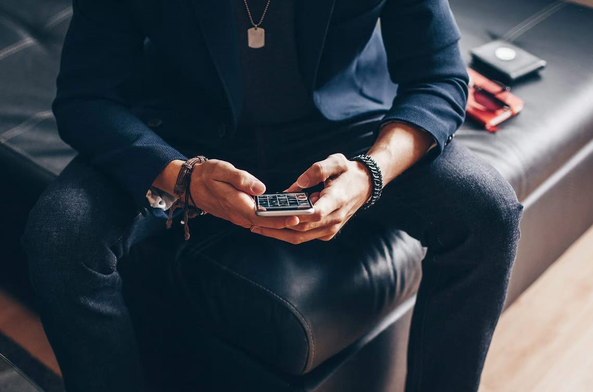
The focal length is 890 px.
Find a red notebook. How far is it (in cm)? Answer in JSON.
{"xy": [490, 101], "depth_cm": 164.0}
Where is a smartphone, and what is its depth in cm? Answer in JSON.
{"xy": [284, 204], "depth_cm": 113.7}
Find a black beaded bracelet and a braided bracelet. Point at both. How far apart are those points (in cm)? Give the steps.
Black beaded bracelet: at (374, 178), depth: about 122.3 cm
Braided bracelet: at (186, 194), depth: about 122.4 cm
Gap in the image plane: about 25.9 cm
Depth gap = 122.4 - 122.3 = 0.1 cm
Distance = sqrt(gap in the image plane^2 + depth gap^2) = sqrt(25.9^2 + 0.1^2) = 25.9 cm
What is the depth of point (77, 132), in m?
1.276
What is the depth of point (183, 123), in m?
1.373
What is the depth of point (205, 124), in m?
1.365
